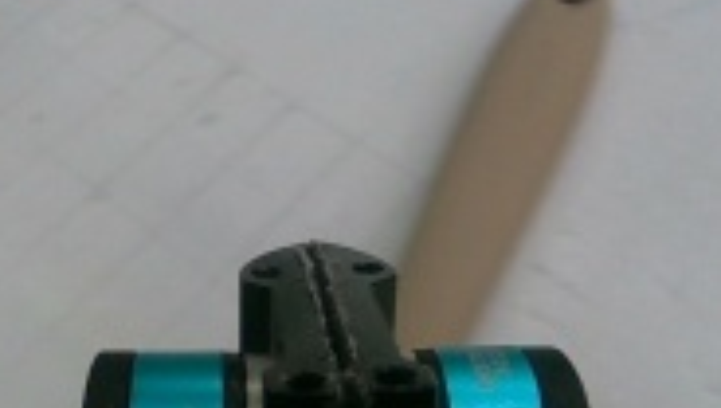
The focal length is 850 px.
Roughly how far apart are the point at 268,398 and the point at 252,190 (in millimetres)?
122

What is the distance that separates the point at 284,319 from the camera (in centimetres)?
8.9

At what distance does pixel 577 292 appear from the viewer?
180 millimetres

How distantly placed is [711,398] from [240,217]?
0.10m

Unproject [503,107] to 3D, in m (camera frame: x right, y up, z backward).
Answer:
(0.031, 0.021, -0.201)

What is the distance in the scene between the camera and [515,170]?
0.637 ft

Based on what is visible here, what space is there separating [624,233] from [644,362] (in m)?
0.03

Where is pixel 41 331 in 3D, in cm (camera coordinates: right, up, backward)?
(-6.9, -2.7, -17.4)

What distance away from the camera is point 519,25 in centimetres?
21.6

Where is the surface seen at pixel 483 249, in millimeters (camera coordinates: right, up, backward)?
(25, -10, -184)

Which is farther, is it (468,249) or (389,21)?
(389,21)

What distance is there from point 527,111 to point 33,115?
11.9 cm

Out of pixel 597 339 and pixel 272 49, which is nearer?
pixel 597 339

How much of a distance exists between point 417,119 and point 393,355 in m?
0.13

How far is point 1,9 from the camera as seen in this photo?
23.1cm

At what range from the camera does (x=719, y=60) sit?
0.21 m

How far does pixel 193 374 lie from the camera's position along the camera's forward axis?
0.09 m

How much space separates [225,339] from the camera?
0.570 feet

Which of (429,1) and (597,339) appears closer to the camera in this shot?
(597,339)

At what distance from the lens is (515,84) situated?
0.20 m

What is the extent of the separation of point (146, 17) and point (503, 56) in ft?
0.30
